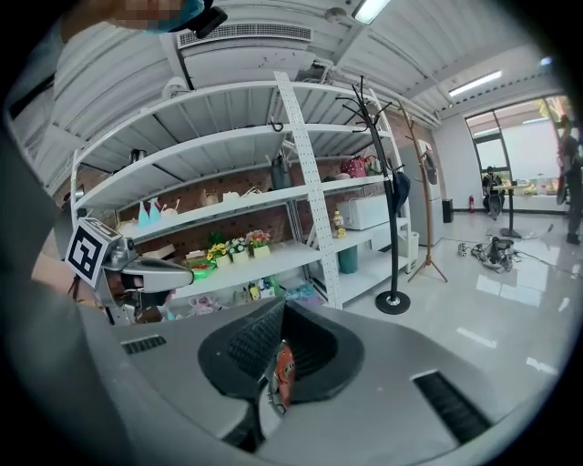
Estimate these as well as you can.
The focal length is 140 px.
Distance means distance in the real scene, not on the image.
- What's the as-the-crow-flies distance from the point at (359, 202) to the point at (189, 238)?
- 162.0 cm
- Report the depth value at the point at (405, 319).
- 71.0 cm
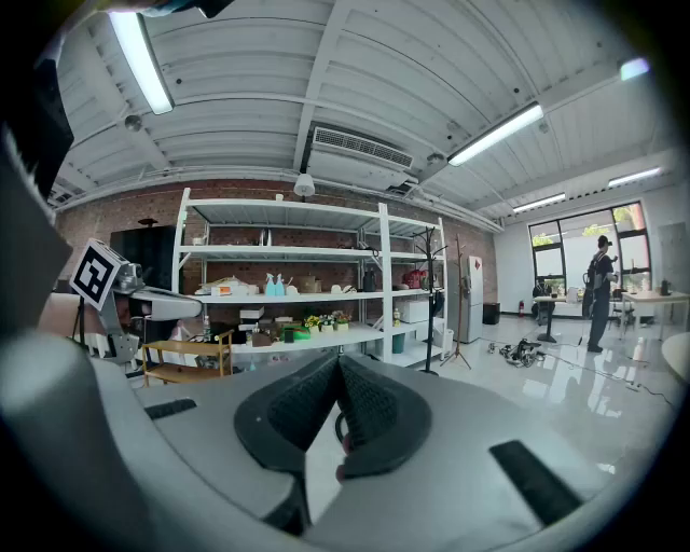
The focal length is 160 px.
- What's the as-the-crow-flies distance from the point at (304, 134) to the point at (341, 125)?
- 46.5 cm
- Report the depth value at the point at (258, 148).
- 165.0 cm
